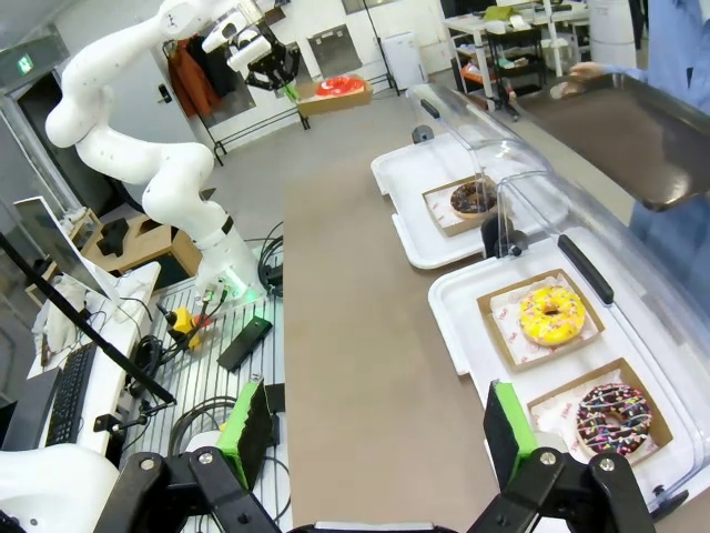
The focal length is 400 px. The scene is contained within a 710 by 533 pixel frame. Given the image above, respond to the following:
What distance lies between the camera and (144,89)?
3.389m

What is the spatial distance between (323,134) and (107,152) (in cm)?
318.2

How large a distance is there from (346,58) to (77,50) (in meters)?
3.030

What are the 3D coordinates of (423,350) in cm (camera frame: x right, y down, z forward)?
(9.9, 11.0, 57.4)

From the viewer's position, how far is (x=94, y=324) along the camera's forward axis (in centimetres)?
108.0

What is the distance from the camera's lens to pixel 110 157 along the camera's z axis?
763 mm

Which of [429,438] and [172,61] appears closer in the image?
[429,438]

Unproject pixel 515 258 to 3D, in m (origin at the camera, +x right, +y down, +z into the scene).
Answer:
(0.252, -0.026, 0.600)

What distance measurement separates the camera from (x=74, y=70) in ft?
2.037

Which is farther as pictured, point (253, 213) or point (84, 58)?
point (253, 213)

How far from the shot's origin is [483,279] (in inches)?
23.81

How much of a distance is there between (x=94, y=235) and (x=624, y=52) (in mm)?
4537

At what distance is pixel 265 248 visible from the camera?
1.122 m

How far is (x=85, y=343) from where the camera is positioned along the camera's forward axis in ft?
3.376

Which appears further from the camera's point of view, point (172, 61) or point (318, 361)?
point (172, 61)

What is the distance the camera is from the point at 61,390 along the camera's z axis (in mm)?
883

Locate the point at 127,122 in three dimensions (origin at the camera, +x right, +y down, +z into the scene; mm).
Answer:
(-2408, -1603, 3550)

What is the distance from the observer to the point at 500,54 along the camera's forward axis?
2.763 meters

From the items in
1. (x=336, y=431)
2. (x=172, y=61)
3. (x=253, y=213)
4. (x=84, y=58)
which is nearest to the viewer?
(x=336, y=431)

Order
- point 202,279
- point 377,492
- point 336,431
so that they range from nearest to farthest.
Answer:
point 377,492 < point 336,431 < point 202,279

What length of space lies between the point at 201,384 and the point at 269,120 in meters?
3.929

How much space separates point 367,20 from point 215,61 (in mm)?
1661

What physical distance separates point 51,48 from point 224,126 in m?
2.300
